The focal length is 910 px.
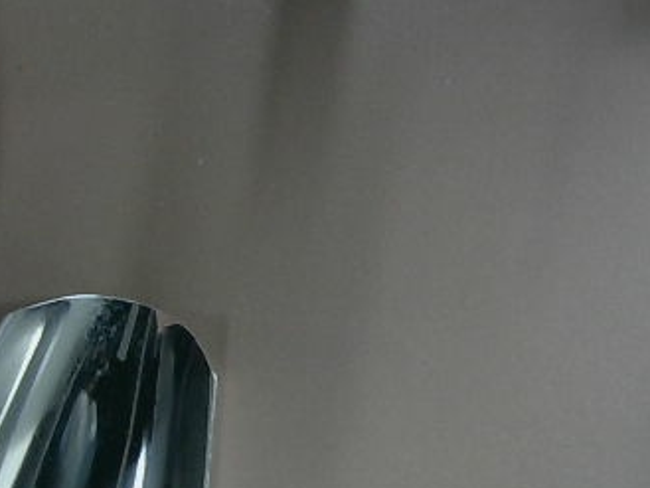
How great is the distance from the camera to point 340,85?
1.028 feet

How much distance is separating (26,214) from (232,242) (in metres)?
0.069

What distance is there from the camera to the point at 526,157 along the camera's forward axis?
1.035 ft

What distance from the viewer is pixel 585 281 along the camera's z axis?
0.316m

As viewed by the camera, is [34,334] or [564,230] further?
[564,230]

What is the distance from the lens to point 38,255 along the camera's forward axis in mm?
309

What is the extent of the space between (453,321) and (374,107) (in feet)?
0.256

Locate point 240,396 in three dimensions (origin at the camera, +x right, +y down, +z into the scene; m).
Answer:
(-0.029, 0.052, 0.311)

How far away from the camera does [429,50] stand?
1.032 feet

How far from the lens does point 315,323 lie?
0.312 meters

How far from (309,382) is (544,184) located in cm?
10.6

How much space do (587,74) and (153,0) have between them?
15.0 cm

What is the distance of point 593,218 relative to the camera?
1.037 feet

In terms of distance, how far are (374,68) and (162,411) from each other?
0.135m

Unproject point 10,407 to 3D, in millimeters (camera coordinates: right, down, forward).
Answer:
(-99, 52, 287)

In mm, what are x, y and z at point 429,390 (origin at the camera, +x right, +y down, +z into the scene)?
(36, 51, 313)

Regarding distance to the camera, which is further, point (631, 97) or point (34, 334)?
point (631, 97)

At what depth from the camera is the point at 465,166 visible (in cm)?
31.5

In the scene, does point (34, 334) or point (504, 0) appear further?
point (504, 0)

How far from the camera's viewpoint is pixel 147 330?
0.303 metres

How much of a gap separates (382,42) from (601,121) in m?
0.080
